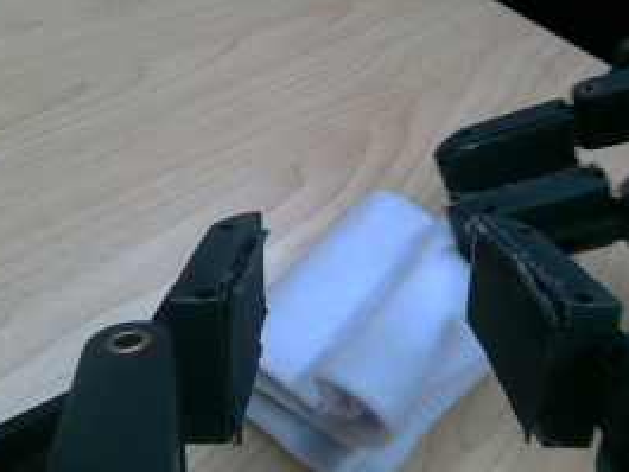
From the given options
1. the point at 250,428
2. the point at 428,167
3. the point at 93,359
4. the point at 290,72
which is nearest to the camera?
the point at 93,359

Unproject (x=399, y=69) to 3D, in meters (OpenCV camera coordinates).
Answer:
(0.055, -0.107, 0.330)

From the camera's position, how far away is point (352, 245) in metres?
0.16

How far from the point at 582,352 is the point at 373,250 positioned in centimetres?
10.1

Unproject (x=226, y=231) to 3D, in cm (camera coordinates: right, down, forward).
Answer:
(-1.5, -0.1, 9.1)

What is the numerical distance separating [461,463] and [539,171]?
0.314ft

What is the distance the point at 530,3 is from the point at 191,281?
1.797 ft

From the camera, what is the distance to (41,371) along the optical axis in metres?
0.15

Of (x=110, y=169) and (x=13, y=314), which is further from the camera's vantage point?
(x=110, y=169)

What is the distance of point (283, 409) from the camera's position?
147mm

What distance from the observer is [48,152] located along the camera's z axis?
209 millimetres

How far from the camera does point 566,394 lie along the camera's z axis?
65 millimetres

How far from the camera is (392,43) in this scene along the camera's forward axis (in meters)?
0.35

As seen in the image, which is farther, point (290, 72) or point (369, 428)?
point (290, 72)

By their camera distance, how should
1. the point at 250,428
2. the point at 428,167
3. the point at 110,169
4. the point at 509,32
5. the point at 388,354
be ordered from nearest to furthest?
the point at 388,354 → the point at 250,428 → the point at 110,169 → the point at 428,167 → the point at 509,32

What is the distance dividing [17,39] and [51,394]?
0.627 feet

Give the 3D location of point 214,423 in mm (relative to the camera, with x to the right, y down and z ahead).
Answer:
(-14, 27, 75)

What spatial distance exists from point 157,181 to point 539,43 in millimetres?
352

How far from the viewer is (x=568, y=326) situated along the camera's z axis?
62 millimetres

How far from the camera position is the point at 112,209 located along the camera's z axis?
198 millimetres

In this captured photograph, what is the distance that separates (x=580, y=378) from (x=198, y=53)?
26.9 centimetres

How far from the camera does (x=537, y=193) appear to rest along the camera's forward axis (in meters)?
0.12

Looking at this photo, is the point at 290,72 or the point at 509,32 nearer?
the point at 290,72
